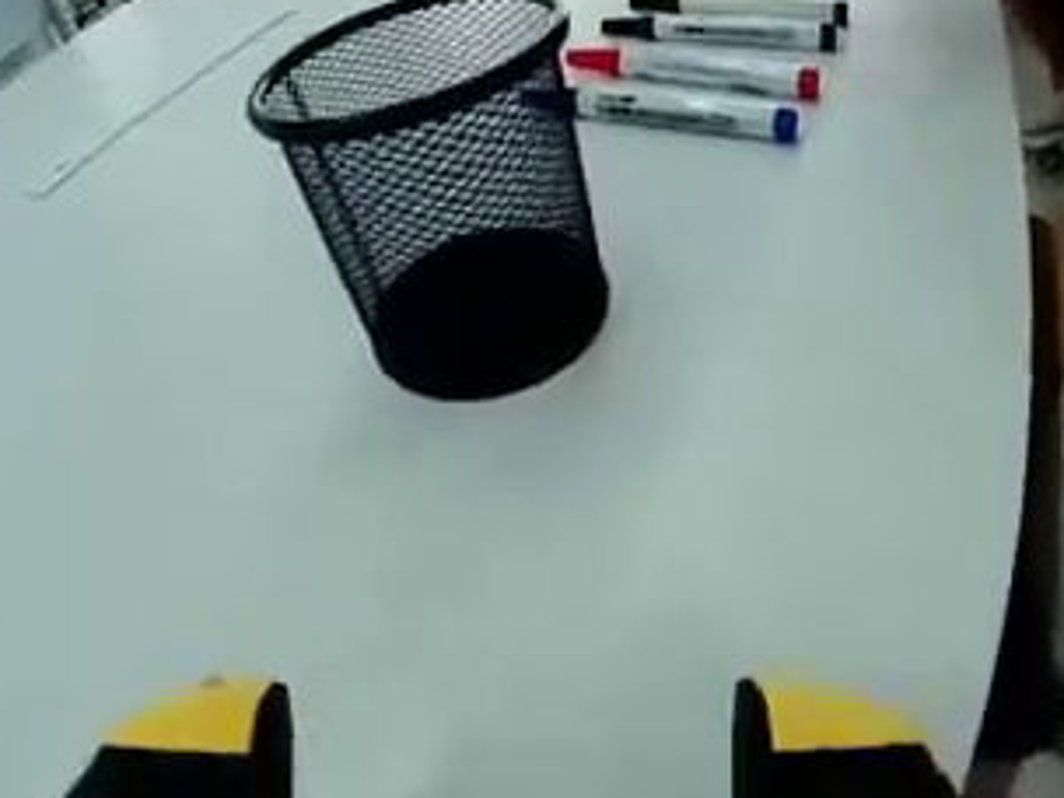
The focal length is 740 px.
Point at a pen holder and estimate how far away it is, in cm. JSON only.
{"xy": [421, 127], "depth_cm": 16.1}
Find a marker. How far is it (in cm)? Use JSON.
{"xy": [677, 64], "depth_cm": 33.4}
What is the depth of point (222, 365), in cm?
26.3
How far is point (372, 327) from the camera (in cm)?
22.4
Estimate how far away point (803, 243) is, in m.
0.24
